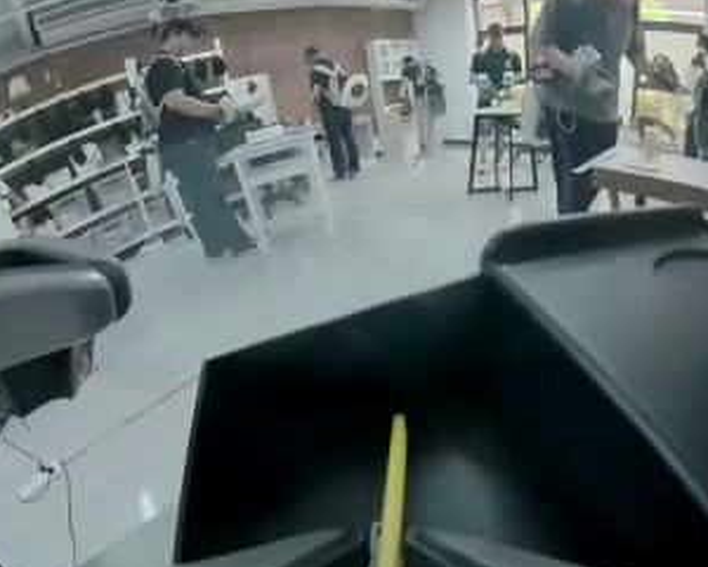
Q: Can you tell how far point <463, 168> is from the camera (m)? Tell me briefly.
A: It's roughly 4.29 meters from the lens.
Q: between point <149, 218> and point <430, 235> which is further from camera
Tell me briefly.
A: Point <149, 218> sits farther back.
Q: Please determine how far apart point <430, 235> and point <119, 407> are. I need it in m. Tell me briefly.
A: My estimate is 2.26 meters.
Q: I'd like the distance from the camera to point <319, 277>. I need it in m. Tell me briefly.
A: Maybe 2.32 meters.
Q: depth check: point <100, 178> vs point <119, 407>, which is farther
Tell me briefly.
A: Point <100, 178> is farther.
Q: Would you say point <459, 232> lies more than 5 meters from where the camera is?
A: no
